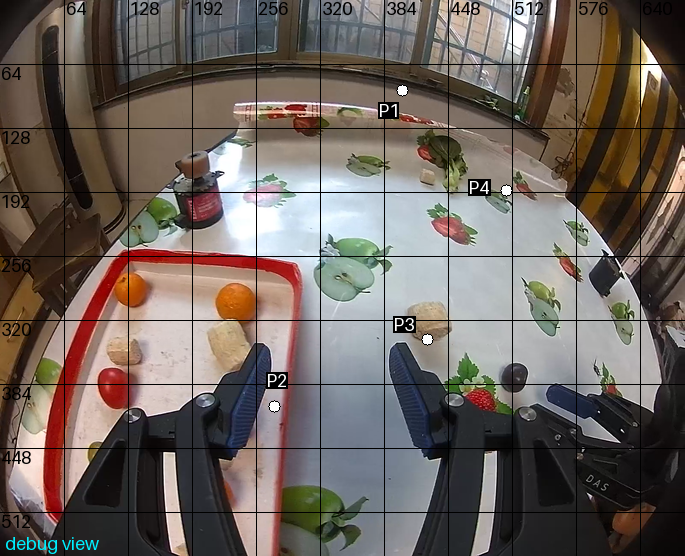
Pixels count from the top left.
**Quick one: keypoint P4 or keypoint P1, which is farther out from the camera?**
Keypoint P1

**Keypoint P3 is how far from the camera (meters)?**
0.225 metres

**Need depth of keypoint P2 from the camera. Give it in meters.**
0.177 metres

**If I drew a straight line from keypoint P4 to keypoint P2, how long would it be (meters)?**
0.600 metres

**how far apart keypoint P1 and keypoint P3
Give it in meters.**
1.200 metres

